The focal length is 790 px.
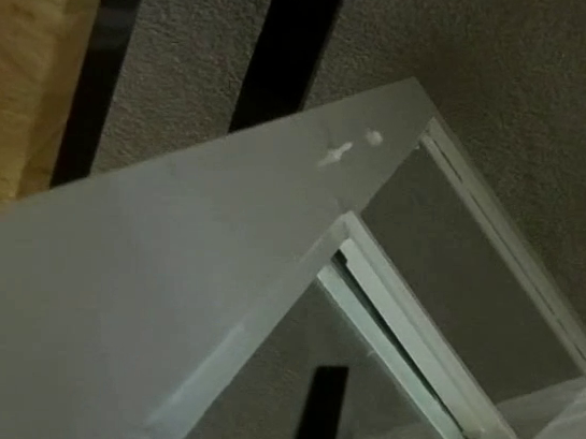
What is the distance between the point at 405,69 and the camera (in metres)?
1.095

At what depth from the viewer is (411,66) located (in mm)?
1091

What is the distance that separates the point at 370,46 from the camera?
109.9cm

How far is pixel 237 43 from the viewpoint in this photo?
45.33 inches

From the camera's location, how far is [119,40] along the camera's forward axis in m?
0.436

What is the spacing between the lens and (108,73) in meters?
0.437

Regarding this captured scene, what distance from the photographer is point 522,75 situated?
1056 mm

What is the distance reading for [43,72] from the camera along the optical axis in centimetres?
37.5

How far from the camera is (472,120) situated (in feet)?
3.563
